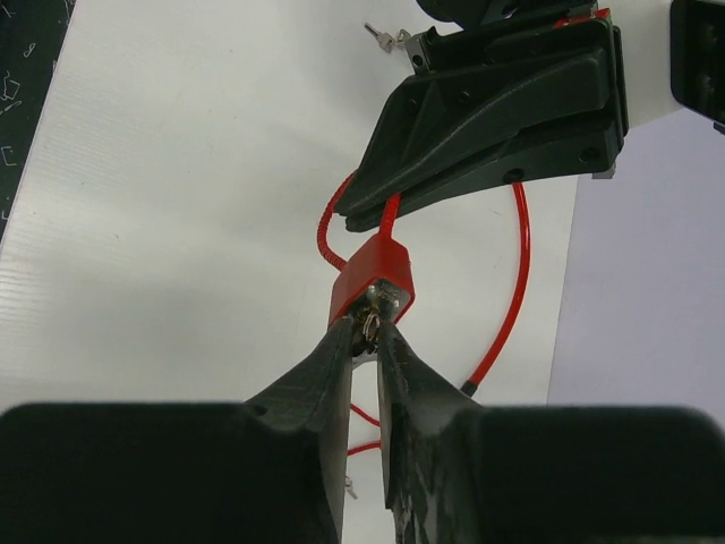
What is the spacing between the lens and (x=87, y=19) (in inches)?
13.05

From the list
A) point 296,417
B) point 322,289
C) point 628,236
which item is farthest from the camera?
point 628,236

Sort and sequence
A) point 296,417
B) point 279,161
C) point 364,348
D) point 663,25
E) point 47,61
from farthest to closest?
1. point 279,161
2. point 47,61
3. point 663,25
4. point 364,348
5. point 296,417

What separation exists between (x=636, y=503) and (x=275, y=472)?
0.035 meters

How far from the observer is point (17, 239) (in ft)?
1.015

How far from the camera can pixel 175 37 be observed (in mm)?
367

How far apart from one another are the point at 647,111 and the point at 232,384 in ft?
1.189

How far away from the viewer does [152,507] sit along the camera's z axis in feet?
0.099

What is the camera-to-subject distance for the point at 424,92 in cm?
21.8

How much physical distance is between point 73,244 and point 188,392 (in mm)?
149

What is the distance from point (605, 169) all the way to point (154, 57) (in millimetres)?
350

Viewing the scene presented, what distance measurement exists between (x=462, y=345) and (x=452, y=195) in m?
0.401

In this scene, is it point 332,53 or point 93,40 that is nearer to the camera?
point 93,40

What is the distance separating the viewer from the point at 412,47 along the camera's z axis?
0.721 ft

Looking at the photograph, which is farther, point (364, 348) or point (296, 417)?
point (364, 348)

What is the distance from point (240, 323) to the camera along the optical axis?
40.3 cm

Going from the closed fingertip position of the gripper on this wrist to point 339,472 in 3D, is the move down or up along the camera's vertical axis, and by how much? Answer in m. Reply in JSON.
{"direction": "down", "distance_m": 0.028}

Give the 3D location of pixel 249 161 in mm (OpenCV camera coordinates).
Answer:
(-107, -106, 406)

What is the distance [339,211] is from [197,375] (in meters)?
0.250

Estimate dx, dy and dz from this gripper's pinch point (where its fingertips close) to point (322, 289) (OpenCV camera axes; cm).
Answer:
(-4.4, -0.6, 30.4)

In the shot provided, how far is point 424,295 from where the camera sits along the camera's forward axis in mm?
537

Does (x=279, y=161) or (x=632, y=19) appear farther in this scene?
(x=279, y=161)

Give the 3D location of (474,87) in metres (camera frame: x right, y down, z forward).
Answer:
(0.049, -0.087, 0.202)

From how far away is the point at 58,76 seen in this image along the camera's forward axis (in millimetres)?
321

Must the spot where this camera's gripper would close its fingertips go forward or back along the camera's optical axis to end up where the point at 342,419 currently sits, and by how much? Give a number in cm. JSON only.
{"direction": "back", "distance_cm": 3.9}

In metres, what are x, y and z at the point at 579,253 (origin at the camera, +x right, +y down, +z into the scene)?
(0.342, -0.038, 0.710)

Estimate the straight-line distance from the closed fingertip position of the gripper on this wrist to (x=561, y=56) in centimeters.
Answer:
13.3
